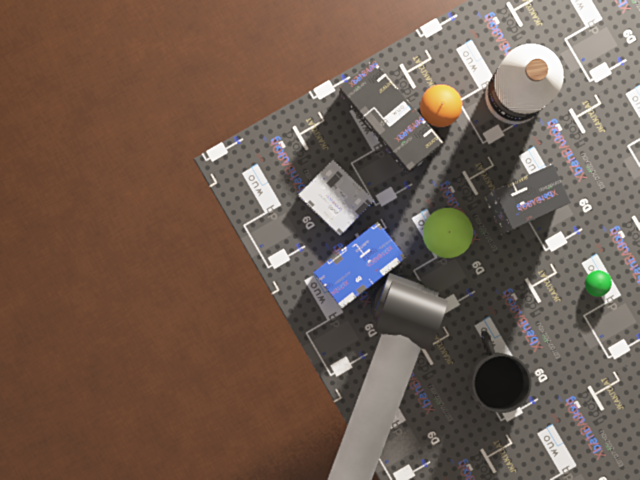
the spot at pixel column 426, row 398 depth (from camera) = 2.90 m.
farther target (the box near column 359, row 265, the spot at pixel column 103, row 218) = The spot at pixel column 103, row 218.
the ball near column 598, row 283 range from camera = 2.87 m.
